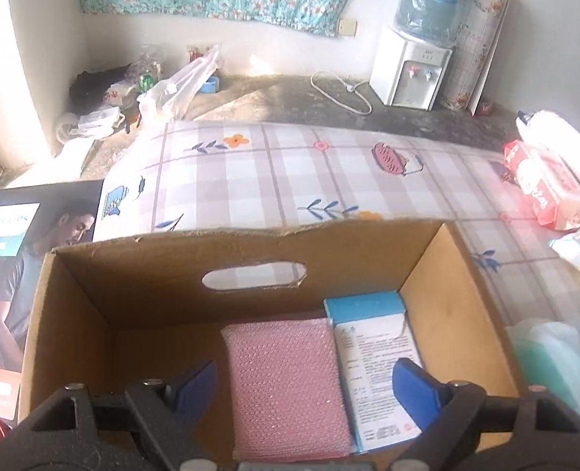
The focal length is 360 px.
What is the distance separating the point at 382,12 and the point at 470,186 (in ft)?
4.530

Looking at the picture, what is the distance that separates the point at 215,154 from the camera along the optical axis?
18.08 inches

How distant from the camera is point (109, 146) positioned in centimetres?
122.0

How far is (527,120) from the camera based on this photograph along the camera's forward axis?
23.51 inches

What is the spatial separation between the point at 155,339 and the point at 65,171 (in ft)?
3.641

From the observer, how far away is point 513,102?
1.758 m

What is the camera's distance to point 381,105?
158.3 centimetres

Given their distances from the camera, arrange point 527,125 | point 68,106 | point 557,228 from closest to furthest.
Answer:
point 557,228
point 527,125
point 68,106

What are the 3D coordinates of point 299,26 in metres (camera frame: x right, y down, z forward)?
(0.031, -0.972, 1.450)

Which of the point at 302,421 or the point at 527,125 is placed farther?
the point at 527,125

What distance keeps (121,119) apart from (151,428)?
4.872 ft

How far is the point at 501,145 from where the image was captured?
5.011 ft

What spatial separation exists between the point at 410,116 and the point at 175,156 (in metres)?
1.381

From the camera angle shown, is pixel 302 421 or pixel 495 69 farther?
pixel 495 69

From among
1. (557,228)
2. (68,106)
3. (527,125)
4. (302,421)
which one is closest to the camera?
(302,421)

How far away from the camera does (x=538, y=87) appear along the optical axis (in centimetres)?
165.0

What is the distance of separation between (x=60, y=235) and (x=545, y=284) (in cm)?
63.7

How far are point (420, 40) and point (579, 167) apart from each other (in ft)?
3.682

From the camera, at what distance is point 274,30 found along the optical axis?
1464 mm

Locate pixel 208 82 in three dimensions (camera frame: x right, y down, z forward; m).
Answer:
(-0.359, -0.684, 1.456)

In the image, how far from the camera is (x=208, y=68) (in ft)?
4.421

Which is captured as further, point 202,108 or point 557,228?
point 202,108

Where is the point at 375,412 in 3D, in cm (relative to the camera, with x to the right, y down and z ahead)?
(6.4, 13.2, 24.0)
